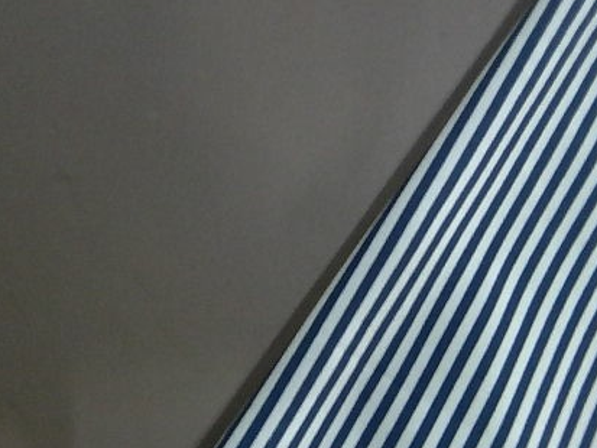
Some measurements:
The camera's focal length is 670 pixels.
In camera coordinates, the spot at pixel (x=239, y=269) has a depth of 17.0 centimeters.
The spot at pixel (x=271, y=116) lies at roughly 17.5 centimeters from the camera.
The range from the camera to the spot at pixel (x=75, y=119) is 16.9 centimeters.
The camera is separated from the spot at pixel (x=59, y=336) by 16.2 centimeters.
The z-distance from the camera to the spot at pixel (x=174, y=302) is 16.7 centimeters.
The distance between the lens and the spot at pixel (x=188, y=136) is 17.2 centimeters.
